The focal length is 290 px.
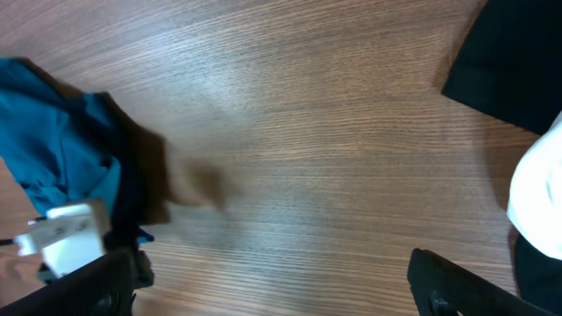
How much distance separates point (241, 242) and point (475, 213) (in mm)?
265

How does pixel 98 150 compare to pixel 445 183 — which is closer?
pixel 445 183

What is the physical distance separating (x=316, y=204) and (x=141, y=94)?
246mm

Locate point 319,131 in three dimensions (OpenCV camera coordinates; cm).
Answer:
(4.1, -2.6, 28.3)

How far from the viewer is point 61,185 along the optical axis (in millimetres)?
369

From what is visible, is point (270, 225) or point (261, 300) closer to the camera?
point (270, 225)

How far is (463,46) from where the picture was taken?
8.38 inches

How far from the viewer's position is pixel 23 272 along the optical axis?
2.178 feet

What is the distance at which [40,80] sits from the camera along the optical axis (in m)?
0.388

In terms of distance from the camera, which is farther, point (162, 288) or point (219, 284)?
point (162, 288)

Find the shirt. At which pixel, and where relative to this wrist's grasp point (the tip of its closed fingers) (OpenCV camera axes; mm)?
(44, 132), offset (-294, -67, 260)

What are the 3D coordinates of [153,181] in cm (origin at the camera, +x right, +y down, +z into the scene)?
(-17.3, 3.3, 39.4)

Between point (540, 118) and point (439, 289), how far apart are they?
0.213 m

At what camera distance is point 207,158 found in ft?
1.134

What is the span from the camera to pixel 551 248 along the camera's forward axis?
226 mm

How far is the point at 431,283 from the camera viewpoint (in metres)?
0.083

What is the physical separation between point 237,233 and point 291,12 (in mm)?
267

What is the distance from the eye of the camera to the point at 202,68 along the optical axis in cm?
30.3
